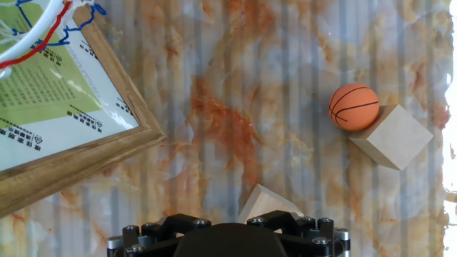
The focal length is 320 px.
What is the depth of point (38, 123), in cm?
28.8
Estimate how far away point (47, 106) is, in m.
0.307
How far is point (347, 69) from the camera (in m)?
0.450
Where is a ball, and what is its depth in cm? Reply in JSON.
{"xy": [354, 102], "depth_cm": 39.5}
